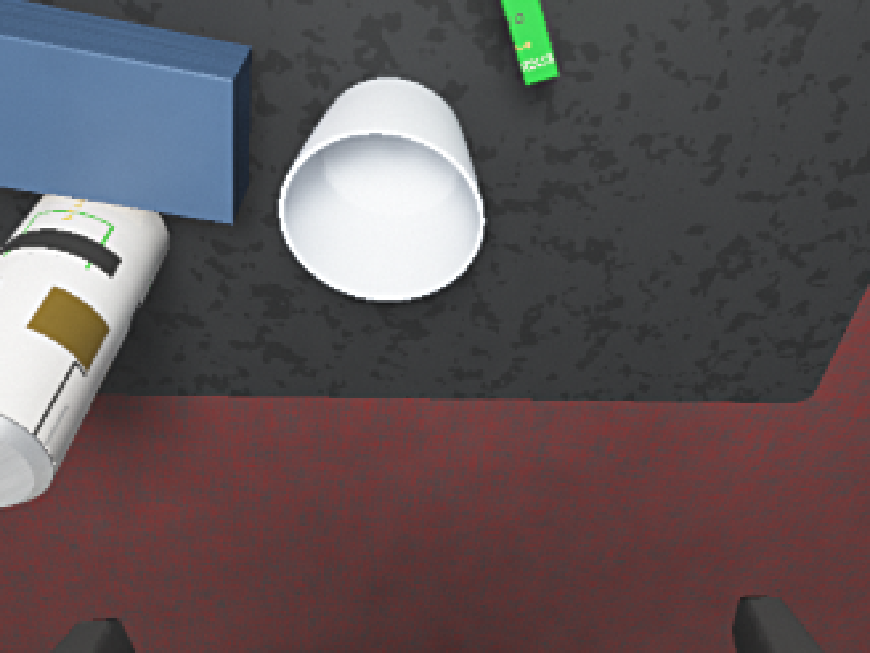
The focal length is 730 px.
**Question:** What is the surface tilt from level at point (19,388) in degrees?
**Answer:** 90

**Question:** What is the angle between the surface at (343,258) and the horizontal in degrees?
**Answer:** 84

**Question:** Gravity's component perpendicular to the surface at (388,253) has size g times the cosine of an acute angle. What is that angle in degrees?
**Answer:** 83

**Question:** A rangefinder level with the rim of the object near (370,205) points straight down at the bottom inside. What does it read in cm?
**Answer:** 4.9

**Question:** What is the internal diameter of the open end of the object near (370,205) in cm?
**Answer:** 7.0

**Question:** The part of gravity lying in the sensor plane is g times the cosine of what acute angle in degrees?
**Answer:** 48

